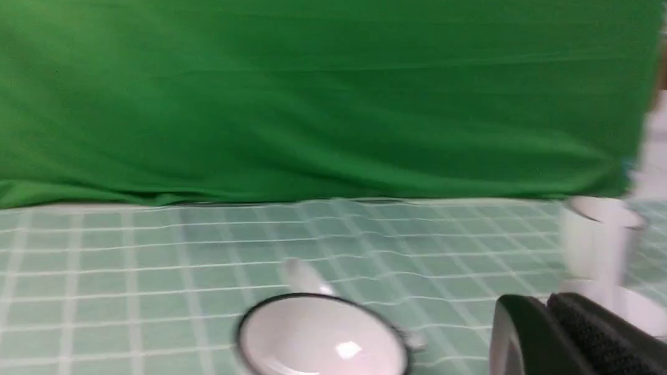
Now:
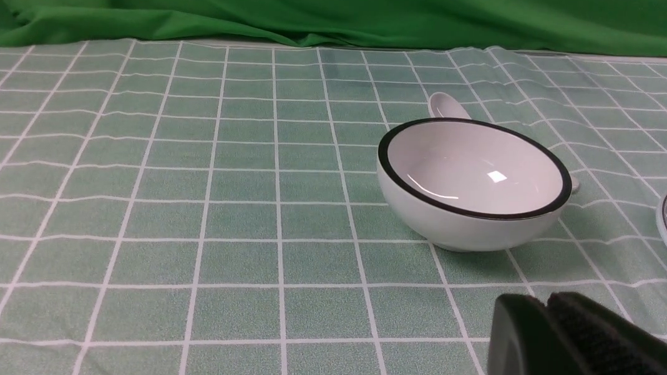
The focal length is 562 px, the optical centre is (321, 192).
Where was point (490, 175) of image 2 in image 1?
[340, 350]
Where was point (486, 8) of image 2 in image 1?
[330, 165]
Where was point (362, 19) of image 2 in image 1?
[217, 178]
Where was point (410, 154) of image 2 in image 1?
[265, 335]
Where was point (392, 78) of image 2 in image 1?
[246, 237]
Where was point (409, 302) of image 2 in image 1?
out of view
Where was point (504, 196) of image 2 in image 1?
[355, 367]
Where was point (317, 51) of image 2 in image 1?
[171, 211]
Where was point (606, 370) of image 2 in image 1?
on the gripper
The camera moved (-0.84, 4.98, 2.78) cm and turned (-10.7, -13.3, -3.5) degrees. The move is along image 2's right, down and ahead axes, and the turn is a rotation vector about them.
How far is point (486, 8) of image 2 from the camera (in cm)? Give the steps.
Match in image 1: (330, 165)
Lens distortion: small
Corrected for the turn = (330, 165) rotated by (10.7, 13.3, 3.5) degrees = (471, 59)
Parallax in y = 59 - 8 = 51 px
Pixels from centre = 59 - 192 = -133 px
Depth = (focal length * move down - pixels from centre * move ahead) / parallax = (562 * 4.98 - (-133) * 2.78) / 51 = (2798.76 - (-369.74)) / 51 = 3168.5 / 51 = 62.1 cm
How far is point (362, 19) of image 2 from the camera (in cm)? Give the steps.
Match in image 1: (217, 178)
Lens distortion: small
Corrected for the turn = (217, 178) rotated by (10.7, 13.3, 3.5) degrees = (352, 69)
Parallax in y = 69 - 19 = 50 px
Pixels from centre = 69 - 192 = -123 px
Depth = (focal length * move down - pixels from centre * move ahead) / parallax = (562 * 4.98 - (-123) * 2.78) / 50 = (2798.76 - (-341.94)) / 50 = 3140.7 / 50 = 62.8 cm
